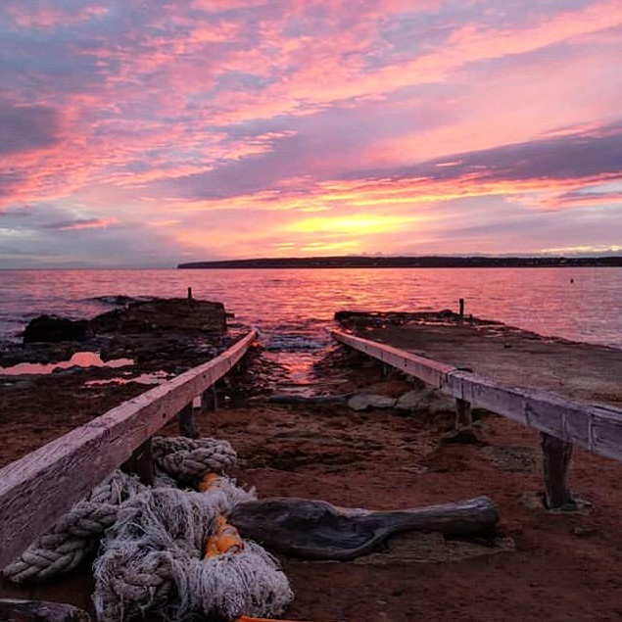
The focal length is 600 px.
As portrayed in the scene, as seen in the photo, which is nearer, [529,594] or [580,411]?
[529,594]

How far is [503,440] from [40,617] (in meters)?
5.71

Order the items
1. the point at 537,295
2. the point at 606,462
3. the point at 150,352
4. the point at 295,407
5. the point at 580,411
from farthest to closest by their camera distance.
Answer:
the point at 537,295, the point at 150,352, the point at 295,407, the point at 606,462, the point at 580,411

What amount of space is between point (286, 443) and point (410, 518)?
3.40m

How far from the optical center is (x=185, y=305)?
27.4 metres

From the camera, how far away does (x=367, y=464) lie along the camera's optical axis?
6418 mm

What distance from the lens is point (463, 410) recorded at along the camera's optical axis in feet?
24.4

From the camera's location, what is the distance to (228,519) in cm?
404

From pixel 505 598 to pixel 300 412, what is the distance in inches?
243

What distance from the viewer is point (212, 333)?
24656mm

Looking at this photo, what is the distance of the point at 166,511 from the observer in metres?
3.67

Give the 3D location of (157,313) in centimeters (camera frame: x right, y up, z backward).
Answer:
(-685, -13, -2670)

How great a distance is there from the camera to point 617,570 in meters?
3.72

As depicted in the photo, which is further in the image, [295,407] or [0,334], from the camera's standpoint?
[0,334]

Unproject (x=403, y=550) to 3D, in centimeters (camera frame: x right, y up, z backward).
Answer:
(61, -158, -396)

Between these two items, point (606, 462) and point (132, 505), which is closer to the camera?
point (132, 505)

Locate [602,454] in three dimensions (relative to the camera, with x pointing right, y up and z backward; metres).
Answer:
(1.91, -0.94, -3.92)

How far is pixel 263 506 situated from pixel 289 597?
88cm

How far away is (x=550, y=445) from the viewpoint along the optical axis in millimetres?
4691

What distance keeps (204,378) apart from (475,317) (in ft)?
85.6

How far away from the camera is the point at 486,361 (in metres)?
13.7

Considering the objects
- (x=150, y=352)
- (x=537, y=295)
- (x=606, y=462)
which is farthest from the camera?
(x=537, y=295)

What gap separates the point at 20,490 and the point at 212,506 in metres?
1.54
